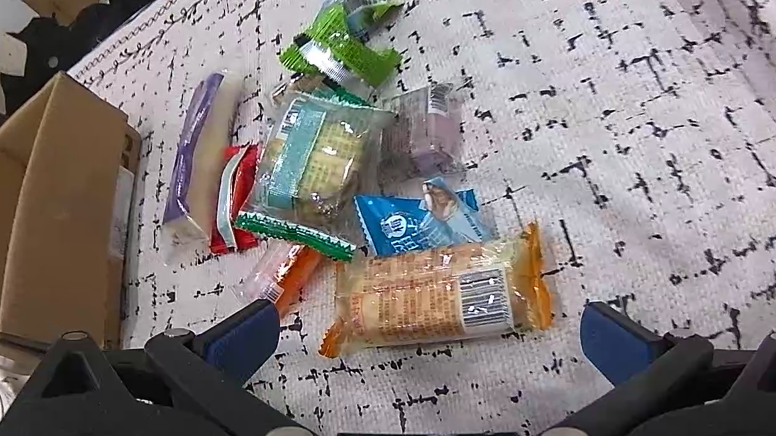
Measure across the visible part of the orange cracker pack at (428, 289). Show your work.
Real span ≈ 3.8 cm
Opposite edges: (422, 251), (437, 341)
Apparent span = sqrt((437 - 422)^2 + (341 - 251)^2) = 91 px
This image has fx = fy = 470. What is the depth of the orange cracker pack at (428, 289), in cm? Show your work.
Distance from the camera = focal length * real span / apparent span = 470 * 3.8 / 91 = 19.6 cm
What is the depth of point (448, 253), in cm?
18.9
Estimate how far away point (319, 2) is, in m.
0.317
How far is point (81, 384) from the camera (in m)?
0.068
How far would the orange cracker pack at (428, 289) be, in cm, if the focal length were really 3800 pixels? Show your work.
Distance from the camera = focal length * real span / apparent span = 3800 * 3.8 / 91 = 158.7 cm
